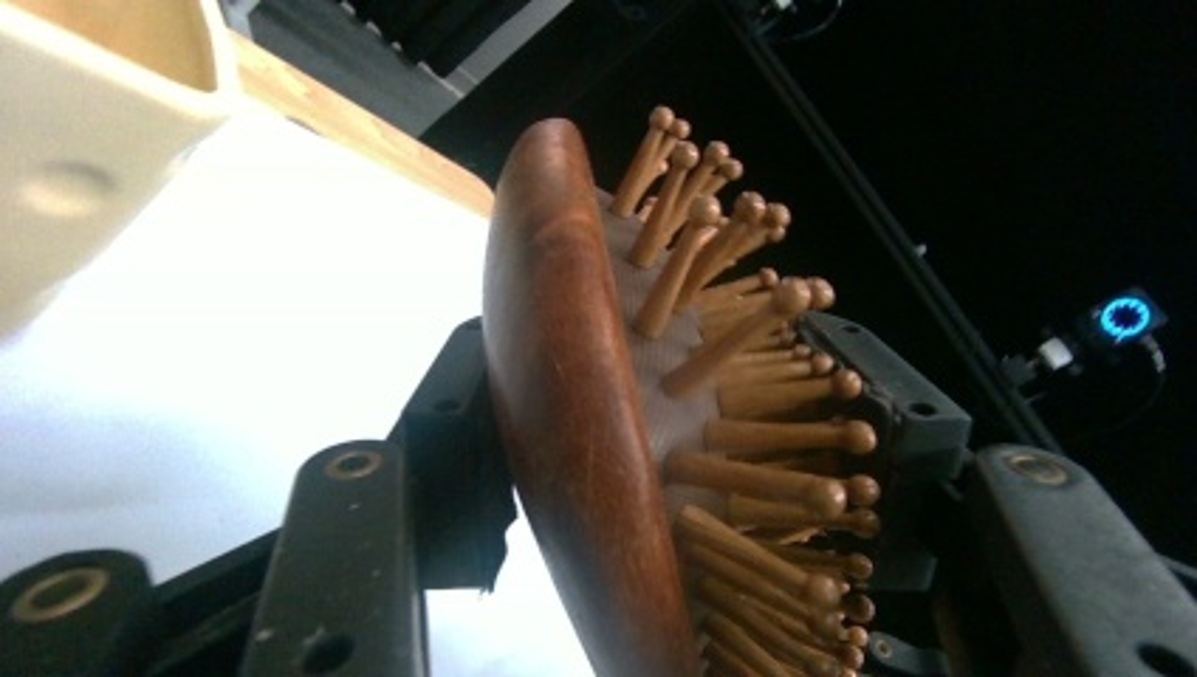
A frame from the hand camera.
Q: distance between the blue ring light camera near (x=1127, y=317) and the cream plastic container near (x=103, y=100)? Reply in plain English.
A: Straight-line distance, the blue ring light camera near (x=1127, y=317) to the cream plastic container near (x=103, y=100): 121.6 centimetres.
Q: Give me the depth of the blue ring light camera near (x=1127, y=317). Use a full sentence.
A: Along the camera's viewing axis, the blue ring light camera near (x=1127, y=317) is 93.0 centimetres out.
